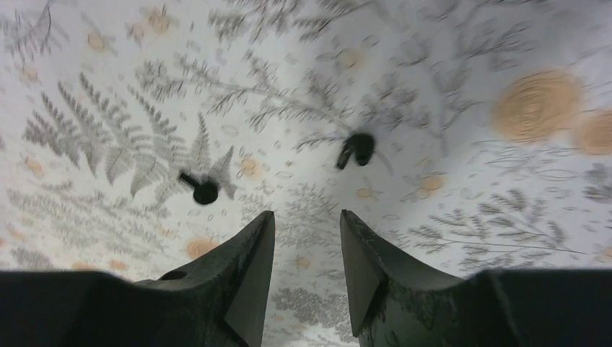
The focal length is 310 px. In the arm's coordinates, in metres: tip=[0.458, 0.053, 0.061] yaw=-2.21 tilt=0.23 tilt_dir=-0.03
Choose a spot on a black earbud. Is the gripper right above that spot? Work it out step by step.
Black earbud: pixel (360, 144)
Spot straight below the gripper: (319, 150)
Gap right in the image ≈ 0.024 m
Gap up in the image ≈ 0.009 m
Image right, in the arm's axes = (cos(yaw), sin(yaw)) = (cos(-2.21), sin(-2.21)) = (-0.597, -0.803)
Image up, in the arm's axes = (-sin(yaw), cos(yaw)) = (0.803, -0.597)
Move = gap right × image right + gap up × image up = 0.024 × (-0.597, -0.803) + 0.009 × (0.803, -0.597) = (-0.007, -0.025) m
Target = tip + move = (0.458, 0.053) + (-0.007, -0.025) = (0.451, 0.028) m
Distance to move = √((-0.007)² + (-0.025)²) = 0.026 m
Lined up (within 0.02 m)? 0.026 ≥ 0.02, so no
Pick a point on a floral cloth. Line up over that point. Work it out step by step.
Floral cloth: pixel (224, 90)
Spot straight below the gripper: (319, 150)
Gap right in the image ≈ -0.054 m
Gap up in the image ≈ 0.036 m
Image right, in the arm's axes = (cos(yaw), sin(yaw)) = (cos(-2.21), sin(-2.21)) = (-0.597, -0.803)
Image up, in the arm's axes = (-sin(yaw), cos(yaw)) = (0.803, -0.597)
Move = gap right × image right + gap up × image up = -0.054 × (-0.597, -0.803) + 0.036 × (0.803, -0.597) = (0.061, 0.022) m
Target = tip + move = (0.458, 0.053) + (0.061, 0.022) = (0.519, 0.075) m
Distance to move = √(0.061² + 0.022²) = 0.065 m
Lined up before the move (within 0.02 m)? 0.065 ≥ 0.02, so no
